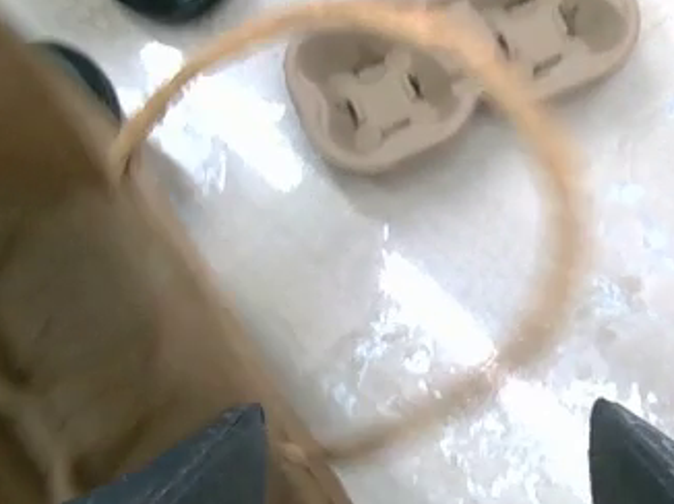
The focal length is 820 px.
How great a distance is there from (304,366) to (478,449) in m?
0.125

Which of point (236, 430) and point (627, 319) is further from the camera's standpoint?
point (627, 319)

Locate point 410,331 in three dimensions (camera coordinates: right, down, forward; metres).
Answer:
(0.049, 0.052, 0.529)

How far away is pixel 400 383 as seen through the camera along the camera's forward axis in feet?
1.720

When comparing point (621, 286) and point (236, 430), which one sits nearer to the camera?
point (236, 430)

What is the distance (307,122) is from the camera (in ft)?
1.626

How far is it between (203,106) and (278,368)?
0.598 ft

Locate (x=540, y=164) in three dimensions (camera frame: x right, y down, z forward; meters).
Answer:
(0.136, -0.058, 0.536)

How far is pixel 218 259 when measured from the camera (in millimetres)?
549

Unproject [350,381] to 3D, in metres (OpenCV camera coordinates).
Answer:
(0.009, 0.084, 0.527)

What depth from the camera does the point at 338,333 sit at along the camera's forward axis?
0.533 meters

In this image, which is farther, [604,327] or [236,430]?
[604,327]

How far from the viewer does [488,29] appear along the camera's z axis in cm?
50.1

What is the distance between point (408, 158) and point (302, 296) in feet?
0.384

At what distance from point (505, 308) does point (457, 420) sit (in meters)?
0.079

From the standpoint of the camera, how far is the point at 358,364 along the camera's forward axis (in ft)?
1.734

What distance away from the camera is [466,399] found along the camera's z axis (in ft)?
1.701

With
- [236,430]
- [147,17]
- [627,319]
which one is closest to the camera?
[236,430]

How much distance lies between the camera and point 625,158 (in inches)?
21.05

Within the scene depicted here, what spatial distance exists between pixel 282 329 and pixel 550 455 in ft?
0.634

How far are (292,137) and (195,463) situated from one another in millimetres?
458

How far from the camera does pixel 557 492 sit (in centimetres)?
50.4

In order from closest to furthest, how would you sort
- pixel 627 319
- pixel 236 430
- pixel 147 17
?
pixel 236 430 → pixel 627 319 → pixel 147 17
